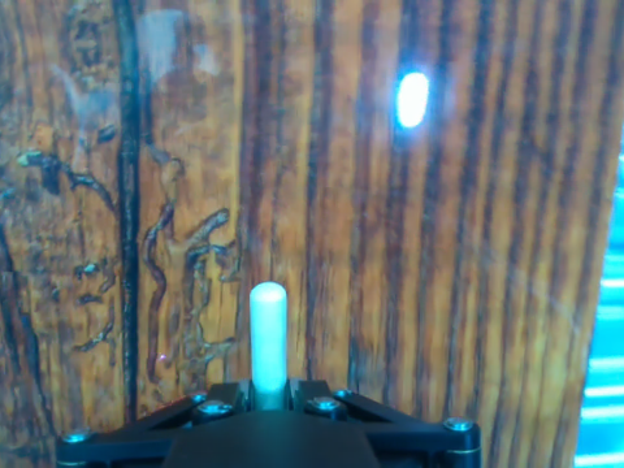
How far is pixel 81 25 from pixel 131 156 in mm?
64

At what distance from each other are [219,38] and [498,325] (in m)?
0.233

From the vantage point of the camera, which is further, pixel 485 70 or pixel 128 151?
pixel 485 70

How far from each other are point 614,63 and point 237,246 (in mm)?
224

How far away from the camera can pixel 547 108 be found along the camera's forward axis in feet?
1.066

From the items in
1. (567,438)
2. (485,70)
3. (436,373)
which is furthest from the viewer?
(567,438)

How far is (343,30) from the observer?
0.290m

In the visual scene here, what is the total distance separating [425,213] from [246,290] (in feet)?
0.356

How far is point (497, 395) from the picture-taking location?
1.251 feet

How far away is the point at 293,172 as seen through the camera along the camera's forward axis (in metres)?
0.308

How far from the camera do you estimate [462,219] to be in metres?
0.336

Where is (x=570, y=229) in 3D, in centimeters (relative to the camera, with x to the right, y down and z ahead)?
(15.0, -0.3, 35.3)

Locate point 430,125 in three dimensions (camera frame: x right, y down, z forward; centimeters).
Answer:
(6.3, -5.8, 31.5)

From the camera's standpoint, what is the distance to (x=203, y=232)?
30.9 cm

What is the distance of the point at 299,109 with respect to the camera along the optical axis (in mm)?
298

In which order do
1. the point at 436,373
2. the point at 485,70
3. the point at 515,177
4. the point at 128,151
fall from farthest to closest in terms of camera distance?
the point at 436,373 → the point at 515,177 → the point at 485,70 → the point at 128,151

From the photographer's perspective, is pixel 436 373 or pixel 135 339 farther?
pixel 436 373

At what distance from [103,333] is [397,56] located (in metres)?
0.213

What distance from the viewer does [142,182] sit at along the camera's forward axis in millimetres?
294

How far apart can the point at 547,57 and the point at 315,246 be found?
15.7 cm

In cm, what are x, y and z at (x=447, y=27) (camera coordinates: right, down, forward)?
(6.8, -10.4, 30.0)

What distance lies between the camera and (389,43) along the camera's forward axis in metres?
0.297
